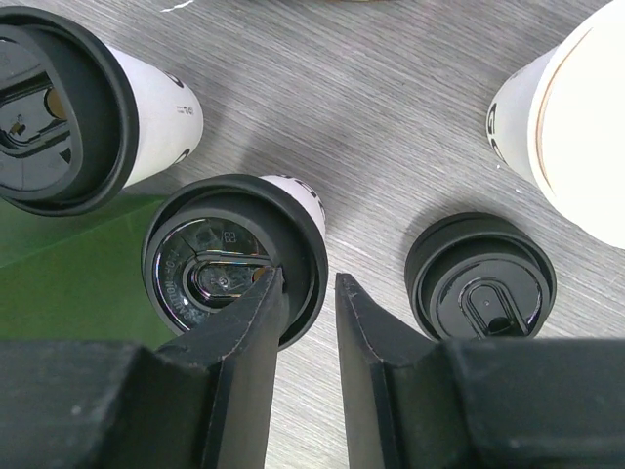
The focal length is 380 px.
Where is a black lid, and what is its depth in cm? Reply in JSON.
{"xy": [480, 280], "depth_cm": 22.6}
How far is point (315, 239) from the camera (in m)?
0.161
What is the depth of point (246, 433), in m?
0.076
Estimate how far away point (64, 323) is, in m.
0.181
